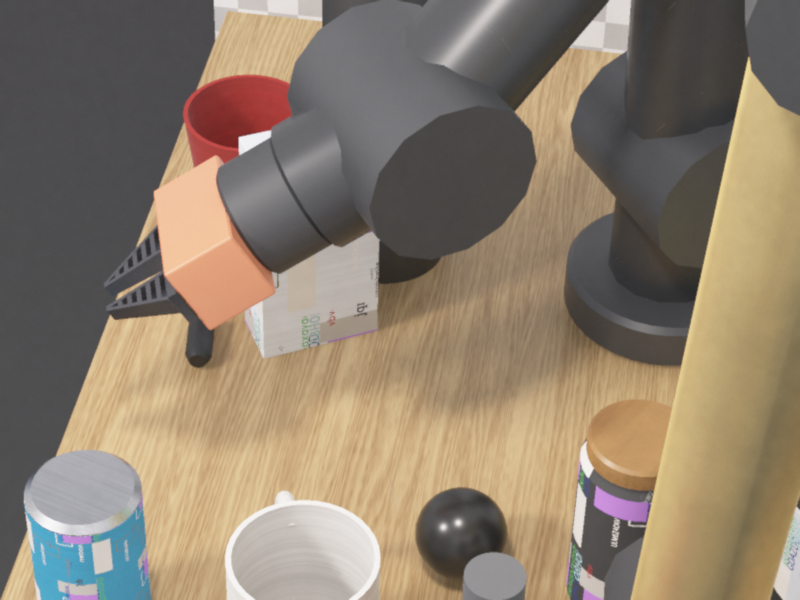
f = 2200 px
Tell me how far into the scene the spot at x=530, y=454 sits, measured from the camera.
[A] 4.35 metres [B] 2.50 metres [C] 1.44 metres [D] 0.82 metres
C
Tell me how far into the scene the plug near x=199, y=344 sits, measured from the camera.
[A] 2.65 metres [B] 1.48 metres [C] 4.73 metres [D] 0.83 metres
B
Tell me how far into the scene the mug near x=302, y=554 sits, measured from the camera.
[A] 2.80 metres [B] 0.59 metres [C] 1.29 metres
C
Tell me how far into the scene the ball near x=459, y=530 sits, measured from the camera.
[A] 0.74 metres [B] 0.42 metres [C] 1.32 metres [D] 0.24 metres
C
Tell me how far into the scene the spot at x=652, y=211 sits, measured from the camera.
[A] 0.73 metres [B] 1.41 metres [C] 0.20 metres [D] 0.38 metres
B
Tell me how far into the scene the spot at x=265, y=122 sits, measured from the camera.
[A] 1.57 metres [B] 3.34 metres
A
Report the depth value at the spot at x=641, y=387.
[A] 1.48 metres [B] 0.64 metres [C] 0.98 metres [D] 0.42 metres
A
